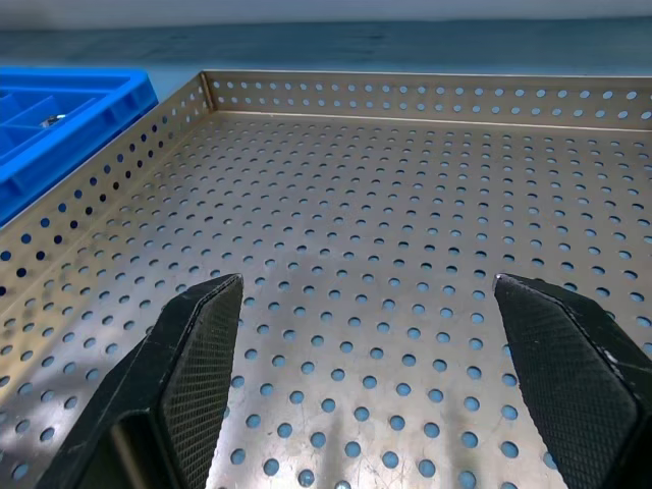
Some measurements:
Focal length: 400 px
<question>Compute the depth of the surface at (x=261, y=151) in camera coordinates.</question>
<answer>0.344 meters</answer>
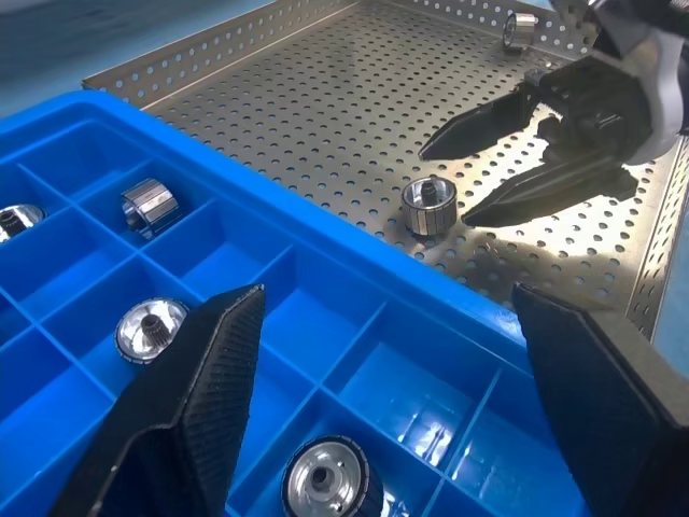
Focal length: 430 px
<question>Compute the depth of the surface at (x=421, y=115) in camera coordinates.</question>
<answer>0.370 meters</answer>
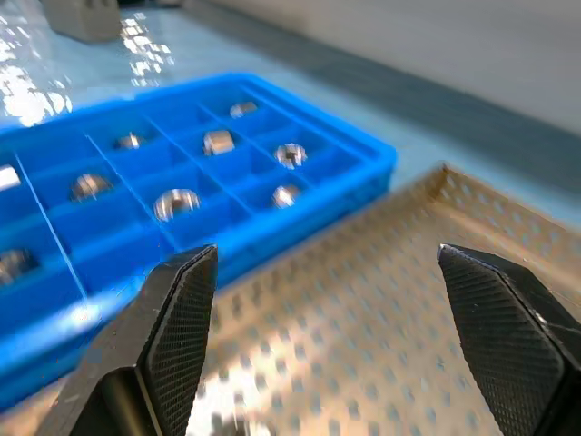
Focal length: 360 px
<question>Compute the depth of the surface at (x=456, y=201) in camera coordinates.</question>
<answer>0.321 meters</answer>
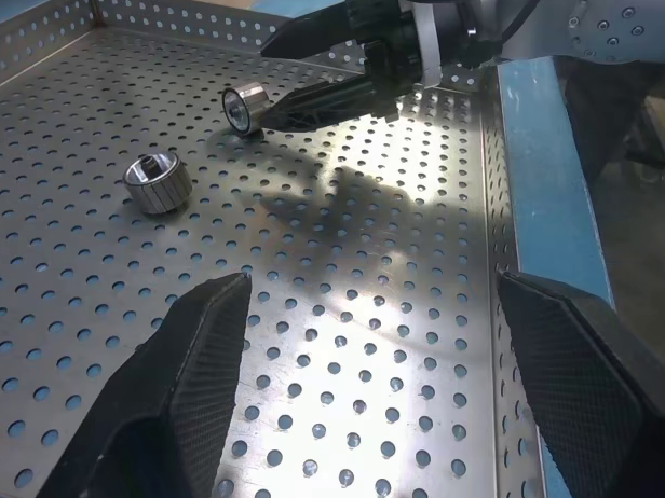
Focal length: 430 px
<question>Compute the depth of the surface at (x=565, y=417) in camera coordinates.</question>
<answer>0.073 meters</answer>
